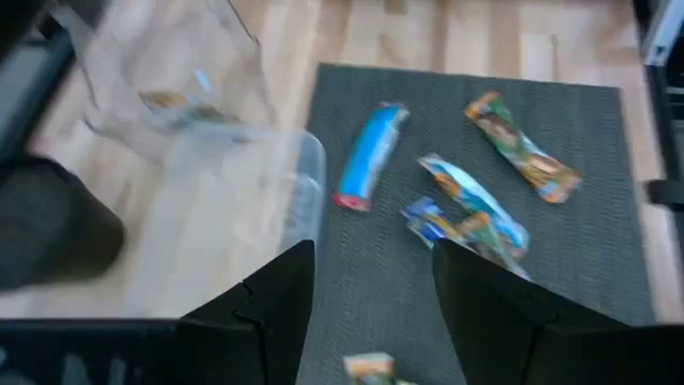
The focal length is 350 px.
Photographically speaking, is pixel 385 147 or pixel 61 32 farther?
pixel 61 32

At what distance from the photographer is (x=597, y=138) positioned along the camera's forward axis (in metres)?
0.379

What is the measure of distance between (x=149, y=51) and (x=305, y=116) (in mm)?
244

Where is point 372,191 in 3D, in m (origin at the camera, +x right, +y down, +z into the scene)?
(0.030, -0.004, 0.371)

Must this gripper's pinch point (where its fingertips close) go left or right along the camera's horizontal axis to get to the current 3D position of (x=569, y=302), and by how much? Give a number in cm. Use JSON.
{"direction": "right", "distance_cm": 3.3}

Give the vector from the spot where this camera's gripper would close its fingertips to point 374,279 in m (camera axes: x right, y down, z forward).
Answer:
(0.019, 0.062, 0.227)

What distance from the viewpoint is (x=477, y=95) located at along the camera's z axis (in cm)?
40.8

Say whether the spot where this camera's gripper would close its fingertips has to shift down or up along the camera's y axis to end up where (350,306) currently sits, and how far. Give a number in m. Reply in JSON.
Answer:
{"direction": "down", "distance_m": 0.086}

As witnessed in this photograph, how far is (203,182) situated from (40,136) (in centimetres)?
22.5

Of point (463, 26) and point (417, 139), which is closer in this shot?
point (417, 139)

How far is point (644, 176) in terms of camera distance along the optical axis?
0.360m

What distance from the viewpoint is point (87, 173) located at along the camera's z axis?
1.310ft

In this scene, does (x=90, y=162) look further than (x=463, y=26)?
No

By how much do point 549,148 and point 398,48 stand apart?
216mm

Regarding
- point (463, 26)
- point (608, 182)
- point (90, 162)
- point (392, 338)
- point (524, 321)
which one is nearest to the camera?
point (524, 321)

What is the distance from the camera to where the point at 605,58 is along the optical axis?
41.8cm

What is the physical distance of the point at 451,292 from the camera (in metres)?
0.090

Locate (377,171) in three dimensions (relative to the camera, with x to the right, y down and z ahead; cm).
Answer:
(3.6, -2.6, 37.5)

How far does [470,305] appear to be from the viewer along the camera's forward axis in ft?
0.262

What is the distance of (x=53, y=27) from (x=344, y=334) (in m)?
0.564

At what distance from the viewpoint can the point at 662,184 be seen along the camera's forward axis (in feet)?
1.155

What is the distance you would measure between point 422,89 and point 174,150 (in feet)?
0.991

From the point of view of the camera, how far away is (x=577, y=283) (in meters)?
0.325

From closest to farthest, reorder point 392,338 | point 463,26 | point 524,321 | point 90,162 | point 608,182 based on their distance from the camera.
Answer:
1. point 524,321
2. point 392,338
3. point 608,182
4. point 90,162
5. point 463,26

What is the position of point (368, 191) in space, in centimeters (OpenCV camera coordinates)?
(2.5, -0.4, 36.4)

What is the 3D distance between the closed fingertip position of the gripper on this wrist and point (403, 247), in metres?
0.244

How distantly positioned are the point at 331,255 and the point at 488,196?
0.543 feet
